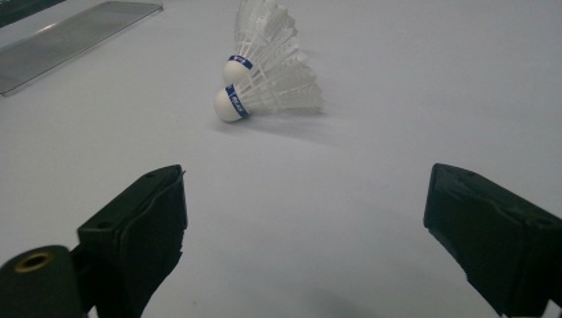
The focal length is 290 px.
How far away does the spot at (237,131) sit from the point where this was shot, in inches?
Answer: The spot at (237,131) appears at a camera distance of 8.7 in.
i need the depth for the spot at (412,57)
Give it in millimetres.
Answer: The camera sees the spot at (412,57) at a depth of 265 mm.
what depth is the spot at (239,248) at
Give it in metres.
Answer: The camera is separated from the spot at (239,248) by 0.154 m.
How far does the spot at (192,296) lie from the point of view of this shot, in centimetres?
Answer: The range from the camera to the spot at (192,296) is 13.9 cm.
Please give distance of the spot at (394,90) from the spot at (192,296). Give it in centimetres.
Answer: The vector from the spot at (394,90) to the spot at (192,296) has a length of 20.4 cm.
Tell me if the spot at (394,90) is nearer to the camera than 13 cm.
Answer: no
